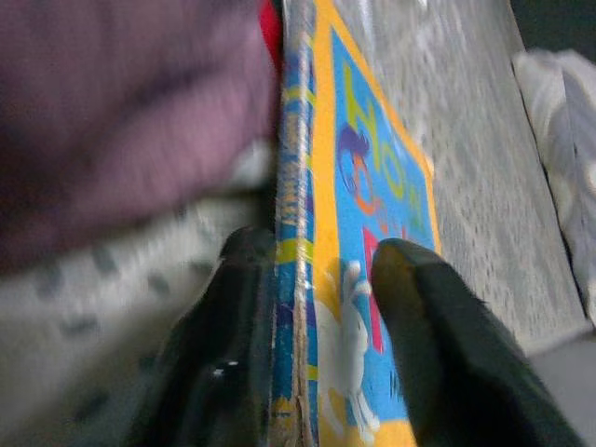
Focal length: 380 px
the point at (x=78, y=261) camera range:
3.3 inches
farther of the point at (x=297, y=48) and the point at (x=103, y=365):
the point at (x=297, y=48)
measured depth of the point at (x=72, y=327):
3.2 inches
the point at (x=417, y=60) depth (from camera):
12.0 inches
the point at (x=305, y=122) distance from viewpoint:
4.6 inches
